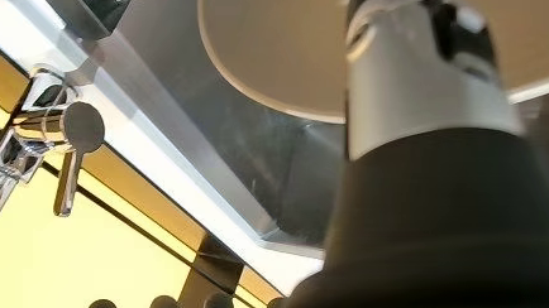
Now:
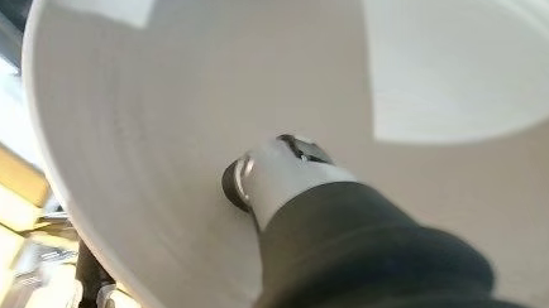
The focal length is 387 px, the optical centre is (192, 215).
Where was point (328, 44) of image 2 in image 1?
out of view
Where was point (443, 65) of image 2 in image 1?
out of view
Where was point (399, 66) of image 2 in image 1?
out of view
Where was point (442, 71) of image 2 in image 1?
out of view
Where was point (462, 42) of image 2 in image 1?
out of view
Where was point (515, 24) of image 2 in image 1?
out of view
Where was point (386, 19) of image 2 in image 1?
out of view
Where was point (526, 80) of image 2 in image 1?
out of view
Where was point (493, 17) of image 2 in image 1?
out of view
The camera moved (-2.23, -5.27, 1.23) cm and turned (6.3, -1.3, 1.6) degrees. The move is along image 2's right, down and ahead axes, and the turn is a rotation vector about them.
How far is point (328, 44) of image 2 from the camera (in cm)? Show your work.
Same point in image 1: out of view, so can't triangulate
Depth ≈ 15.2 cm
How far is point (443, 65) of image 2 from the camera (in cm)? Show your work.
Same point in image 1: out of view, so can't triangulate
Depth ≈ 14.6 cm
